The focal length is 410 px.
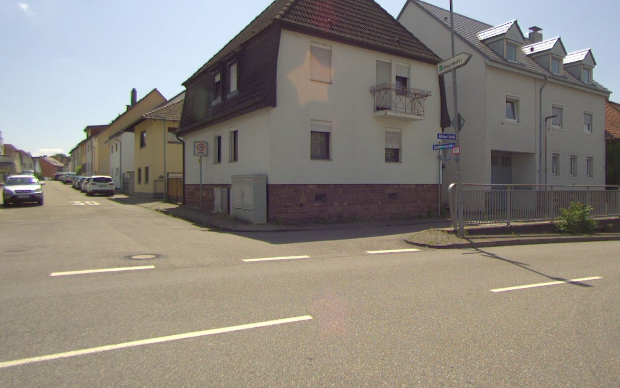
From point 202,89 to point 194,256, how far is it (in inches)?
555

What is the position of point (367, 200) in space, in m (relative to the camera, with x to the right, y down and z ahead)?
(2.40, 0.24, 17.13)

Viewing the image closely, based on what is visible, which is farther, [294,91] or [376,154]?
[376,154]

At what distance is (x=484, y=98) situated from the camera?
21043 mm

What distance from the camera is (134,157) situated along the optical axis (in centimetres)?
3518

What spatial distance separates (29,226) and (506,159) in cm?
2384

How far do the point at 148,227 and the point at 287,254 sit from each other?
21.6 feet

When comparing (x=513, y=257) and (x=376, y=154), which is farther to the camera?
(x=376, y=154)

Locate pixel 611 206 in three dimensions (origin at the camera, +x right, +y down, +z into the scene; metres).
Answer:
(12.70, 0.49, 16.68)

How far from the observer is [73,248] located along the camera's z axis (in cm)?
897

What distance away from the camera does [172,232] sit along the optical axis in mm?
12141

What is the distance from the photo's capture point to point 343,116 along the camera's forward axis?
1637cm

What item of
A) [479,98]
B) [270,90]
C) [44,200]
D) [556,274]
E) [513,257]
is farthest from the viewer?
[44,200]

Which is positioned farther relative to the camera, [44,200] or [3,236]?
[44,200]

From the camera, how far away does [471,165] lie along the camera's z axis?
2158 cm

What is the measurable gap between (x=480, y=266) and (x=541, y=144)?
65.3 feet

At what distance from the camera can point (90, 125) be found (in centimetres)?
7114

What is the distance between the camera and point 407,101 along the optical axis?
18.2m

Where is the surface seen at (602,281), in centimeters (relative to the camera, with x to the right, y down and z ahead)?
(485, 139, 660)

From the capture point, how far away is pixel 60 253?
8.37 meters

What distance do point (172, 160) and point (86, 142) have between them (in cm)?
4507

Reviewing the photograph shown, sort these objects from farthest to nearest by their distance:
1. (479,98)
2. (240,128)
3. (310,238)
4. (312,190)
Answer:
(479,98), (240,128), (312,190), (310,238)

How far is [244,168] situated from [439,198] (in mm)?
12066
